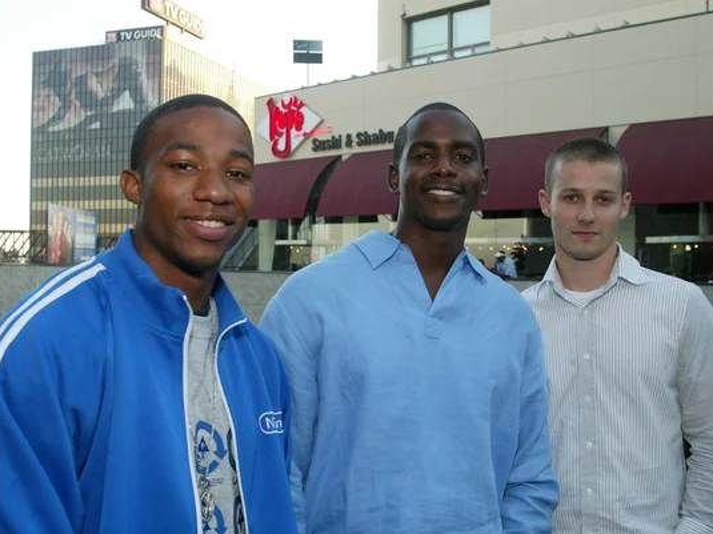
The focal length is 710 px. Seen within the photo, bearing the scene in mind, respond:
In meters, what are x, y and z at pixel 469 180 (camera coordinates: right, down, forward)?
(0.40, -0.30, 2.46)

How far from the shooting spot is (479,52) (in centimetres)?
1930

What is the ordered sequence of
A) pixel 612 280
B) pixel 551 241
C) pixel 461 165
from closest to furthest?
pixel 461 165 < pixel 612 280 < pixel 551 241

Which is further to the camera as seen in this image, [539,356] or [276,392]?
[539,356]

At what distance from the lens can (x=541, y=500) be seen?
238 cm

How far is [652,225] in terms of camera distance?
15654 millimetres

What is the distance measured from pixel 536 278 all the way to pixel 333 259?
527 inches

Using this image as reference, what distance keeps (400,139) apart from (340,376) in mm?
930

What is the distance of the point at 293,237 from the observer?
22949mm

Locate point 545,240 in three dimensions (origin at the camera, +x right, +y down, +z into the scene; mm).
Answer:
(4603, -649, 17101)

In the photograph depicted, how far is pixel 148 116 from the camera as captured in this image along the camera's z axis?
6.21 ft

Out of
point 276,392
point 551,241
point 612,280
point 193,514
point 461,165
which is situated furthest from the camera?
point 551,241

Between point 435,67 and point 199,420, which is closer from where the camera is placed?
point 199,420

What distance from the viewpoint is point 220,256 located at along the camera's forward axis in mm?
1897

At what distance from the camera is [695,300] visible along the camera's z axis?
277 cm

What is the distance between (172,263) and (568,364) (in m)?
1.72

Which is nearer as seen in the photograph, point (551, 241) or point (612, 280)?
point (612, 280)

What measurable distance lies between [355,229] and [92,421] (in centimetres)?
2003

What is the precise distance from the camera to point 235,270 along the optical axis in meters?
20.6

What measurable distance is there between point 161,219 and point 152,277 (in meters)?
0.20

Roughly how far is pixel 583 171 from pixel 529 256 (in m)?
14.8

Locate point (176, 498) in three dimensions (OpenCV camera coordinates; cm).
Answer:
(-40, 52, 157)

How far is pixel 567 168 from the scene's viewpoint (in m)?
2.96
